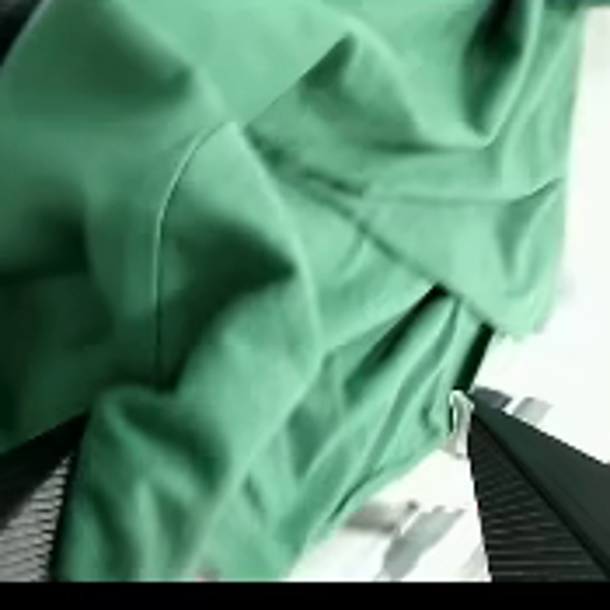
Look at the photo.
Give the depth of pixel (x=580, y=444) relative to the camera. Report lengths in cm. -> 75.8 centimetres
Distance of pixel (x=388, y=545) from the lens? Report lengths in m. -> 0.524 metres
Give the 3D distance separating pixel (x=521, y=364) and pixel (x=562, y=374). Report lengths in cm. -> 9.2 centimetres
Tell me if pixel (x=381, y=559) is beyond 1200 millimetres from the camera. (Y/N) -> N
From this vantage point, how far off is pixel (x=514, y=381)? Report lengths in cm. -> 62.6 centimetres
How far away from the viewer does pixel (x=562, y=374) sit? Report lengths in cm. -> 70.3 centimetres
